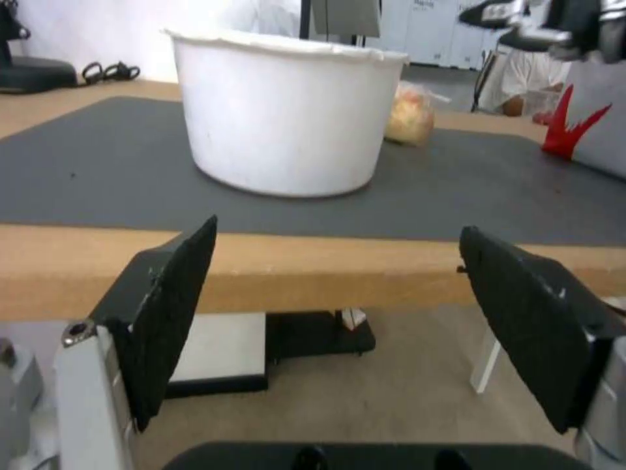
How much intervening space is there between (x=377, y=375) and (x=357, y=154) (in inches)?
42.04

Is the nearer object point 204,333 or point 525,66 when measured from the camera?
point 204,333

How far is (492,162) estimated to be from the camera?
0.448 metres

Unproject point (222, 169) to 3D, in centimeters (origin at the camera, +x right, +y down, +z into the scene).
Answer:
(-7.6, -4.3, 26.7)

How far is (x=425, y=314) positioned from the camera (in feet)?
5.006

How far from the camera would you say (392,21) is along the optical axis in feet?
8.922

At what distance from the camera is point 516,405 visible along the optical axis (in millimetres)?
1183

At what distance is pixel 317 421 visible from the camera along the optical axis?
1.055 m

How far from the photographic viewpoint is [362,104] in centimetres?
25.6

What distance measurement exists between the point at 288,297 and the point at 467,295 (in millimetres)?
131

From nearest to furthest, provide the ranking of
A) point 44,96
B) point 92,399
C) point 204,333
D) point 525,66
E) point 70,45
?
point 92,399
point 44,96
point 70,45
point 204,333
point 525,66

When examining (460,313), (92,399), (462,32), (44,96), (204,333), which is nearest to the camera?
(92,399)

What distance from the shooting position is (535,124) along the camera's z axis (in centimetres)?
84.3

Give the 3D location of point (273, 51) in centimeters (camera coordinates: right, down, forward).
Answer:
(-2.7, -9.5, 21.5)

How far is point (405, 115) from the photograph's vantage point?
1.504 ft

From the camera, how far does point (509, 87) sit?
194.2 centimetres

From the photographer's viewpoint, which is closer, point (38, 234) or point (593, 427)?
point (593, 427)

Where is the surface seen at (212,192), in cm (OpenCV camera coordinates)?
(-8.6, -2.8, 27.2)

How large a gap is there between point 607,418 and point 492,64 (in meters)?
2.497

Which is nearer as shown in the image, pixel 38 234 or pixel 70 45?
pixel 38 234

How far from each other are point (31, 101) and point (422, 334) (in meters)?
1.405

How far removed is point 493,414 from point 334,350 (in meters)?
0.605

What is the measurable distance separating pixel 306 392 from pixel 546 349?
1.125m
